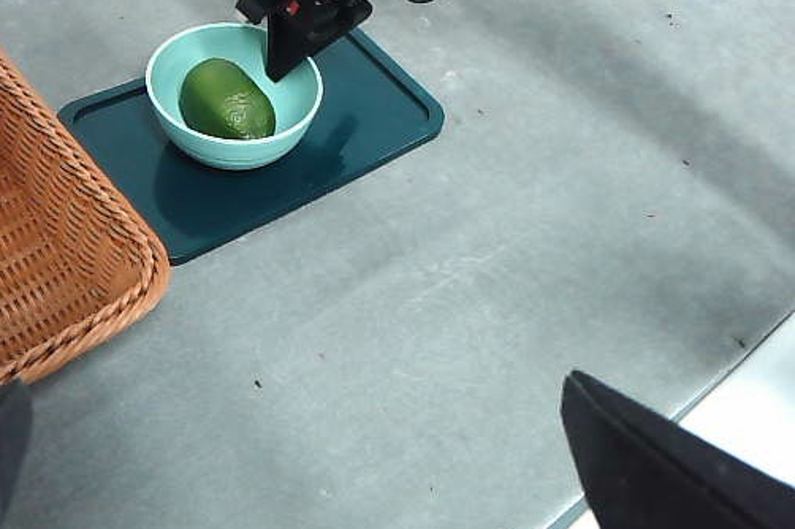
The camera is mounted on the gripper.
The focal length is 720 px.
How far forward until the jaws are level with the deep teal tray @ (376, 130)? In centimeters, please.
44.1 cm

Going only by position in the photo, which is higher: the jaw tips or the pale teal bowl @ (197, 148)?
the pale teal bowl @ (197, 148)

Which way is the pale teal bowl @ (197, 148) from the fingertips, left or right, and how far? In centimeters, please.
left by 7.0 cm

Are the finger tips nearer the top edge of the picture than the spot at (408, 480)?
yes

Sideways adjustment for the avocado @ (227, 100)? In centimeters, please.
left by 5.1 cm

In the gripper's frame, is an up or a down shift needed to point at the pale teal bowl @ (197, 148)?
down

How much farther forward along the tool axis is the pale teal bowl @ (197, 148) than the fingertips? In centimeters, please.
36.3 cm

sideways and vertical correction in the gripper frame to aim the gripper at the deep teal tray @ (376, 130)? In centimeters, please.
right by 5.8 cm, down by 5.7 cm

